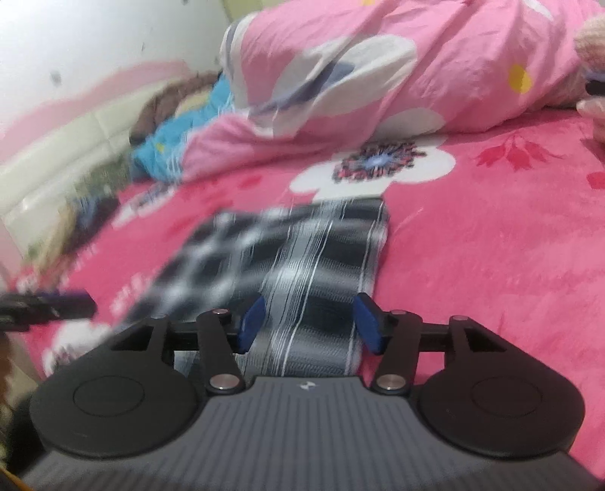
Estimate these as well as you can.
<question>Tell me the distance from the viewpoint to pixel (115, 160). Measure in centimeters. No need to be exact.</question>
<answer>96 centimeters.</answer>
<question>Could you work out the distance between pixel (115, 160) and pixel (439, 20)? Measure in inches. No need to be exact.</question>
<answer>47 inches.</answer>
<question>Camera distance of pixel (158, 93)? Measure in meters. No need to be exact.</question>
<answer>1.19 meters.</answer>
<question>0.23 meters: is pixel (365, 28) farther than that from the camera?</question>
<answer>Yes.</answer>
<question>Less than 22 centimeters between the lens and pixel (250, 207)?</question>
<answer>No.</answer>
